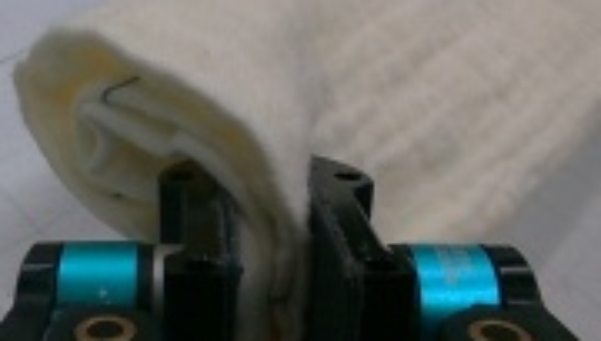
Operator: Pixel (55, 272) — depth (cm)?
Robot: Pixel (55, 272) sits about 7.9 centimeters away.
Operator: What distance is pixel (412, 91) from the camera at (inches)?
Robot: About 5.9 inches from the camera.
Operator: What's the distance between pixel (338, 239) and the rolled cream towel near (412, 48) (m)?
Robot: Straight line: 0.086 meters.
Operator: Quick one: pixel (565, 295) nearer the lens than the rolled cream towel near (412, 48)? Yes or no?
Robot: No.
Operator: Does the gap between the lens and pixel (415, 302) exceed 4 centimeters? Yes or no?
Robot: Yes.
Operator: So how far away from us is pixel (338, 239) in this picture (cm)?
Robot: Its depth is about 8.6 centimeters.
